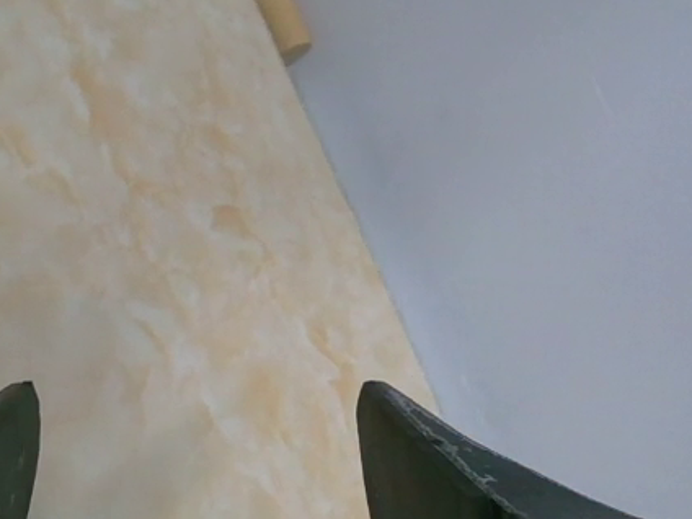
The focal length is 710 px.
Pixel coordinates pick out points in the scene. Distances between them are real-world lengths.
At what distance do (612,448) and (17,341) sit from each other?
0.282 meters

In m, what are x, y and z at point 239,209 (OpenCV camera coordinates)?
(-0.045, -0.020, 0.289)

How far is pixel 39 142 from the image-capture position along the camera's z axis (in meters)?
0.219

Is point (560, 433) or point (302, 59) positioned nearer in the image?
point (560, 433)

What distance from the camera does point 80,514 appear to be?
183 millimetres

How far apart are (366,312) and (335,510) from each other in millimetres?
99

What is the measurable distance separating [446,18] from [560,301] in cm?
14.4

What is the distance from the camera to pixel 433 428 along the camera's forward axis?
0.384 ft

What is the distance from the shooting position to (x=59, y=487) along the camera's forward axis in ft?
0.591

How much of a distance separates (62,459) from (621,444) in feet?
0.878

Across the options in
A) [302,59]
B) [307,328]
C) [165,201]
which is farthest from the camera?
[302,59]

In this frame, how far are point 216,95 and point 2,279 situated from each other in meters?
0.146

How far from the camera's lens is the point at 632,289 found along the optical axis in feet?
1.113

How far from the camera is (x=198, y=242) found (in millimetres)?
263

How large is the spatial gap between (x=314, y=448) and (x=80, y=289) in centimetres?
11.3

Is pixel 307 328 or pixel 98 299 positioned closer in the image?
pixel 98 299

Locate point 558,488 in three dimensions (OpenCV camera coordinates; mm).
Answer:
(28, 31, 98)

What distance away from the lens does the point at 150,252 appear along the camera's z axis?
241 mm

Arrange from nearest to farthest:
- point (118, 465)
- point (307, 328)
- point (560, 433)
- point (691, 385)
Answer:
point (118, 465) → point (307, 328) → point (691, 385) → point (560, 433)

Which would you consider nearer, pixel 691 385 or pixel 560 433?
pixel 691 385

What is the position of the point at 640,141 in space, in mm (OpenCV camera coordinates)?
(122, -49, 328)

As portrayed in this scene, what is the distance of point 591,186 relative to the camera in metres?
0.340

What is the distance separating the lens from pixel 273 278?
0.291 metres
